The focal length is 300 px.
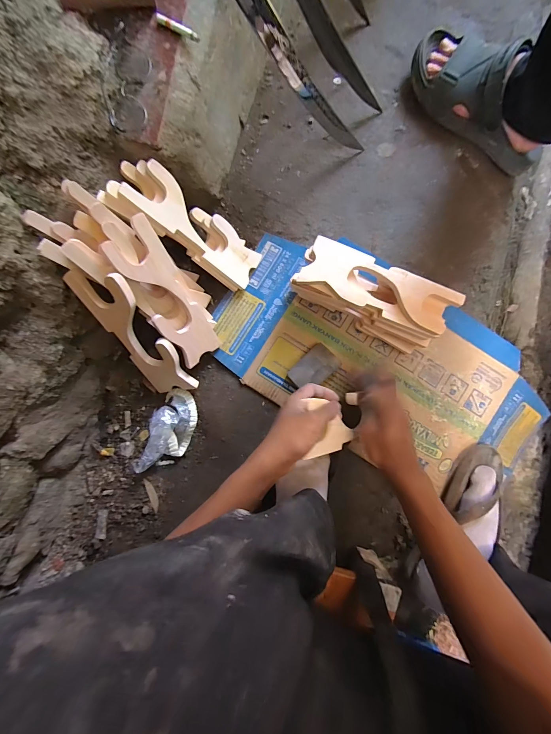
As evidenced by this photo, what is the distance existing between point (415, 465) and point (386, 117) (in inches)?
24.20

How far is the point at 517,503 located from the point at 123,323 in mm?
865

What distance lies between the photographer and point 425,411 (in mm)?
523

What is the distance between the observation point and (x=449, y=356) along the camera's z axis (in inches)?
20.68

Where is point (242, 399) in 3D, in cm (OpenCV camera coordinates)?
(-5.8, 5.6, 52.2)

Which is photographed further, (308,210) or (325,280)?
(308,210)

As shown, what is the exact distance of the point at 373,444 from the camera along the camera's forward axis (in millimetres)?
383

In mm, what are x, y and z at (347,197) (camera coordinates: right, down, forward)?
(130, -305, 545)

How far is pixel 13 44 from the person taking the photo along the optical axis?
360 millimetres

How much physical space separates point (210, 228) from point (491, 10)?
2.221 feet

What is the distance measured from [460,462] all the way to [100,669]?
0.573 metres

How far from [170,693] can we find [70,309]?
0.469 metres

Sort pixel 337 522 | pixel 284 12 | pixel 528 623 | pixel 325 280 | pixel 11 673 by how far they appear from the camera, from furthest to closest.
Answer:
pixel 284 12 → pixel 337 522 → pixel 325 280 → pixel 528 623 → pixel 11 673

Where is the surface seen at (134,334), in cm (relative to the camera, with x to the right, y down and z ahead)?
(-21.7, -5.0, 46.6)

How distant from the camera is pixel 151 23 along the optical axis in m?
0.413

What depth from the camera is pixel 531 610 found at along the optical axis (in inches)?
14.13

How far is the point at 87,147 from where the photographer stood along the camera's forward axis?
406mm

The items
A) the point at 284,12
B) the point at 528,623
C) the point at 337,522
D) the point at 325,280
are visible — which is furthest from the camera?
the point at 284,12

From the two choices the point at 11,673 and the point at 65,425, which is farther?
the point at 65,425

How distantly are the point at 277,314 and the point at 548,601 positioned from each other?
1.702 ft

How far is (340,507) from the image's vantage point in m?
0.525

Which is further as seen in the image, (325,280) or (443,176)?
(443,176)

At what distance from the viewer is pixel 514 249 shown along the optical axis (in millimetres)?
716
